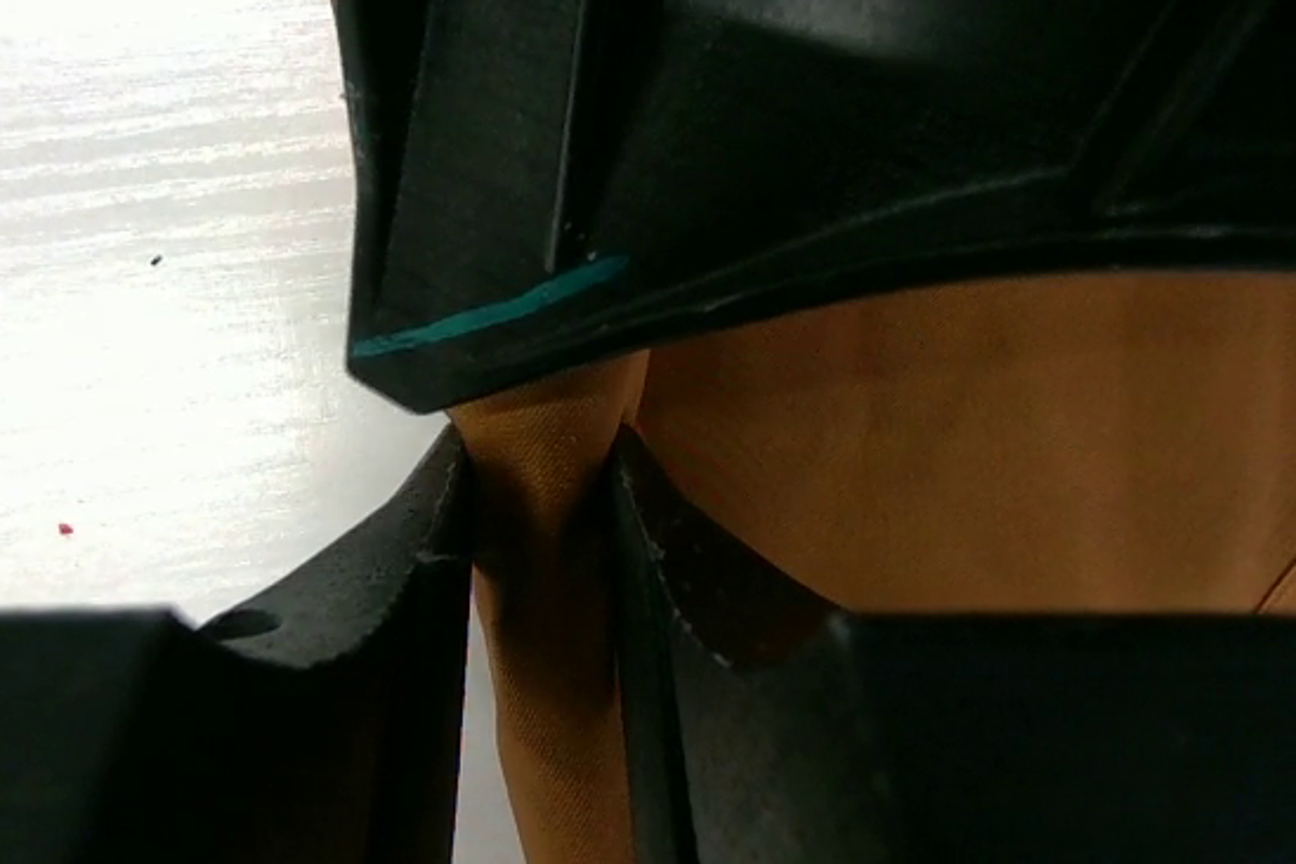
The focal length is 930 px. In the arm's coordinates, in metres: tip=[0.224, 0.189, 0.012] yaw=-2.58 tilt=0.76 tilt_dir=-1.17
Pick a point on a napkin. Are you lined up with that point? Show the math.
Napkin: pixel (980, 440)
Where the gripper would land if lowered straight down: (538, 452)
Offset right in the picture ≈ 0.082 m
Offset up in the picture ≈ -0.002 m
Picture right, in the arm's axes = (cos(yaw), sin(yaw)) = (cos(-2.58), sin(-2.58)) = (-0.846, -0.533)
Picture up, in the arm's axes = (-sin(yaw), cos(yaw)) = (0.533, -0.846)
Move = offset right * picture right + offset up * picture up = 0.082 * (-0.846, -0.533) + (-0.002) * (0.533, -0.846) = (-0.070, -0.042) m
New position = tip + move = (0.224, 0.189) + (-0.070, -0.042) = (0.154, 0.147) m
Length of the move = sqrt((-0.070)^2 + (-0.042)^2) = 0.082 m
Lined up (within 0.02 m)? 0.082 >= 0.02, so no
